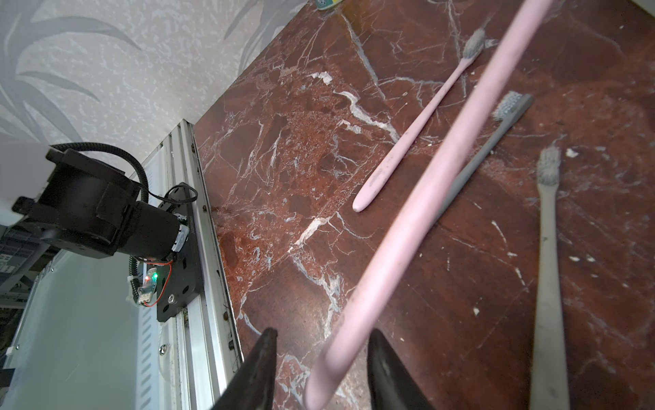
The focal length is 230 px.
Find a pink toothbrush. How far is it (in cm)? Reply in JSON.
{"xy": [378, 178], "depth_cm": 20.4}
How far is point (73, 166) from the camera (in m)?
0.203
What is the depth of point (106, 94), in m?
0.450
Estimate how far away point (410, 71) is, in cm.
24.6
